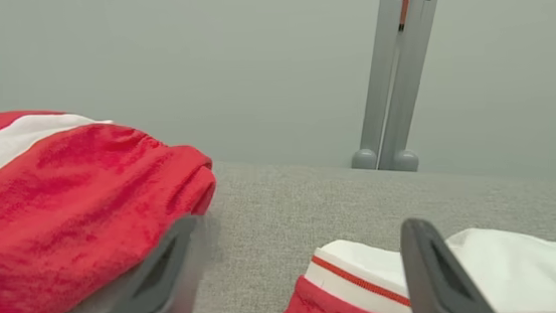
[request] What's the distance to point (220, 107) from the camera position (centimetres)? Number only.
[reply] 75.9
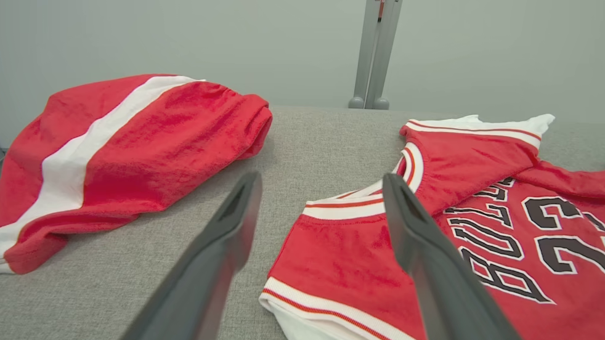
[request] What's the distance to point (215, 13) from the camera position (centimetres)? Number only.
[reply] 65.2
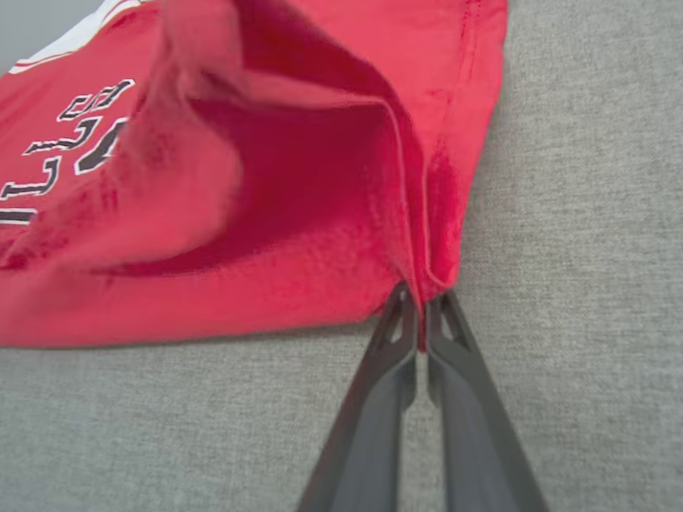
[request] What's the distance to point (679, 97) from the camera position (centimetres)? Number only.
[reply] 11.3
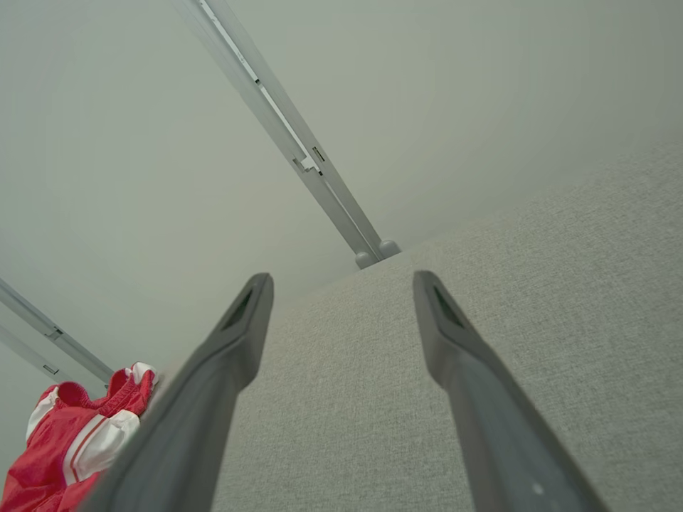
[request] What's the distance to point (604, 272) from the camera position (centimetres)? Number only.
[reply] 26.3
